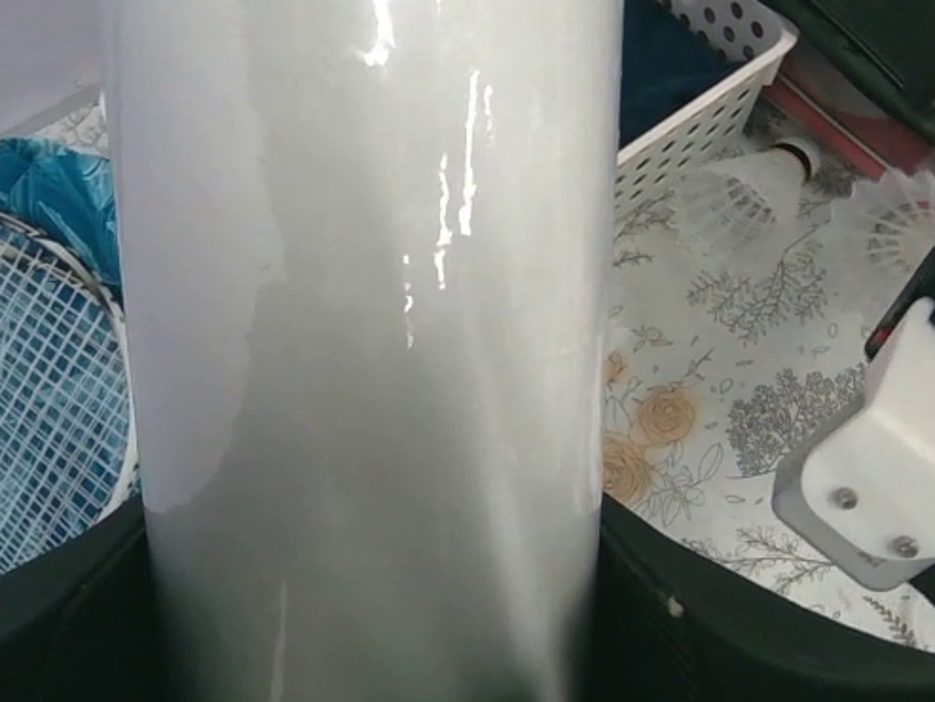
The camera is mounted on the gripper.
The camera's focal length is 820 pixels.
Input: Which side of the tube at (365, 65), right or left from the camera's view, is nearer to the white shuttlecock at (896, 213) for a hand to reach in?
Output: right
Input: Which direction should a lid resting on the tube be shifted in the image to cover the white shuttlecock instead, left or right?
Output: right
Input: Turning the picture 90 degrees anticlockwise into portrait, which half would hold the blue cloth at (46, 184), the bottom or top?
Output: bottom
Input: Suppose you list the objects from nearest to farthest relative to the camera. Is the white shuttlecock listed earlier than the tube?
Output: no
